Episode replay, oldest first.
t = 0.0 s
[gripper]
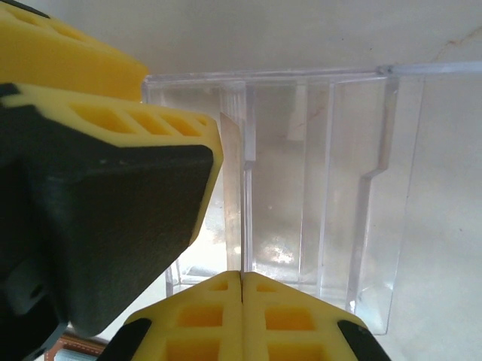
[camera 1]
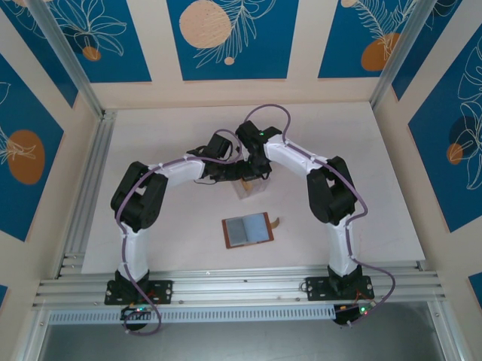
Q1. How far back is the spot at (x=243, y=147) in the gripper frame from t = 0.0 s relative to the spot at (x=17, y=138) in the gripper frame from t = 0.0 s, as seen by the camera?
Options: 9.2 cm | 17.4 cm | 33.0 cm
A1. 9.2 cm

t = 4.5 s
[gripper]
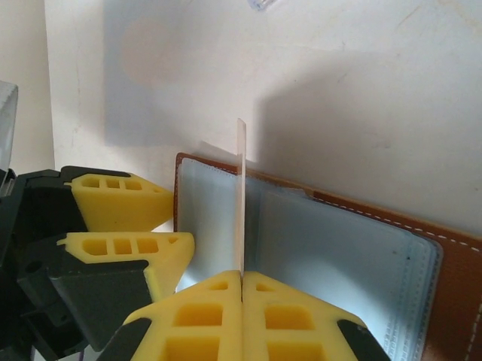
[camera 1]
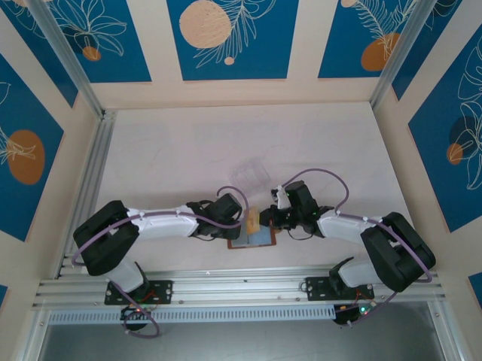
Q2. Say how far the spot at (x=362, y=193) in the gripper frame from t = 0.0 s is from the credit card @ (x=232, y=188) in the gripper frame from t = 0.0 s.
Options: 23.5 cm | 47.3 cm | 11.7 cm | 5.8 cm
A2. 5.8 cm

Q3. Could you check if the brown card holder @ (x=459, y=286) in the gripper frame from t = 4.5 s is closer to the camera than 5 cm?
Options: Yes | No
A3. No

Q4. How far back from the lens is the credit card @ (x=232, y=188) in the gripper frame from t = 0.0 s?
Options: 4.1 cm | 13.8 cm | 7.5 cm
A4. 13.8 cm

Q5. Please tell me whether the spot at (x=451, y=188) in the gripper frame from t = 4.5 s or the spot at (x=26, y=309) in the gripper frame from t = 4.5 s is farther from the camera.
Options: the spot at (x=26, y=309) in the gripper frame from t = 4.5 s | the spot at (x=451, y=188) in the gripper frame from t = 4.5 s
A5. the spot at (x=26, y=309) in the gripper frame from t = 4.5 s

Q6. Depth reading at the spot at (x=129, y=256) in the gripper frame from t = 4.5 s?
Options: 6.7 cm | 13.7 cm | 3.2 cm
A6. 13.7 cm

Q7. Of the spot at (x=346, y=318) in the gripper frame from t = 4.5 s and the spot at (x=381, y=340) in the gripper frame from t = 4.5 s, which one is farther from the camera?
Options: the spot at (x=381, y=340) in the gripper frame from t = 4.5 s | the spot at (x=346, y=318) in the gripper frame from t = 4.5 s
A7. the spot at (x=381, y=340) in the gripper frame from t = 4.5 s

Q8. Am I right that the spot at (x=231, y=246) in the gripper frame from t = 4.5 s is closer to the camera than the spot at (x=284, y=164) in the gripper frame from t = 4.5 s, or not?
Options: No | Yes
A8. No

